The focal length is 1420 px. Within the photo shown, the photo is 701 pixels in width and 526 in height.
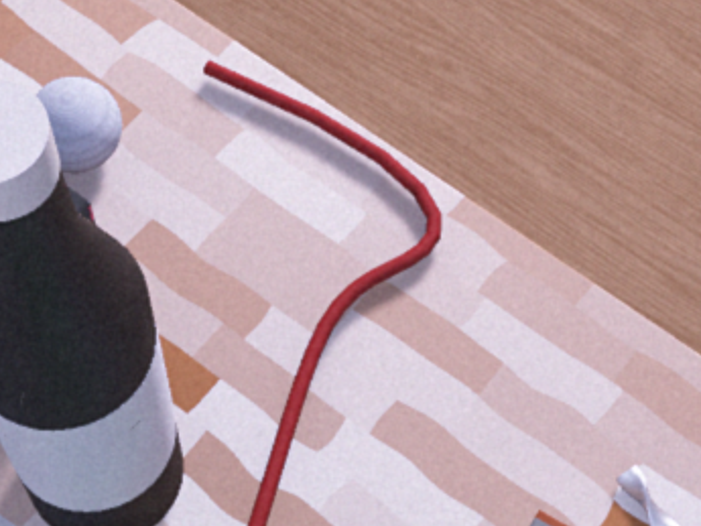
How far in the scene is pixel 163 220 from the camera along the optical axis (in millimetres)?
592

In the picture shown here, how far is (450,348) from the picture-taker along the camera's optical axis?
56.8 cm

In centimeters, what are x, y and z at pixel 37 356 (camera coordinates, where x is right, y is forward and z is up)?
(-8.7, 39.1, -2.6)

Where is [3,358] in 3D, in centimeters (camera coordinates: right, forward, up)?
(-9.7, 39.3, -2.7)

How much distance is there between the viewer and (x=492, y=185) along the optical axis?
5.371 feet

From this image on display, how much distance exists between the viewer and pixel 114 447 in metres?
0.448

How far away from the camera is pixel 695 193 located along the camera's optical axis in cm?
164.0

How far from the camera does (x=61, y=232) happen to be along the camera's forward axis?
36.4 cm

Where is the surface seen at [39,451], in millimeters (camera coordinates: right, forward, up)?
(-98, 441, -59)

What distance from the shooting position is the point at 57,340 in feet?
1.276

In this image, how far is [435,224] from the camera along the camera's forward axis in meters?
0.584

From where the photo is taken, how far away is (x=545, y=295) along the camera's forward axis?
58.1cm
